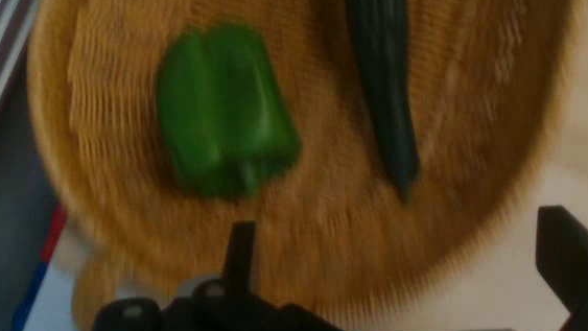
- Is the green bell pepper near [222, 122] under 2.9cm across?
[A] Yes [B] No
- [B] No
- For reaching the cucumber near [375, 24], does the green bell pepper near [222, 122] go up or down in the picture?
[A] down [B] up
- [B] up
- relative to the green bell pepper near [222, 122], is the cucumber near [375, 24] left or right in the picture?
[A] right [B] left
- [A] right
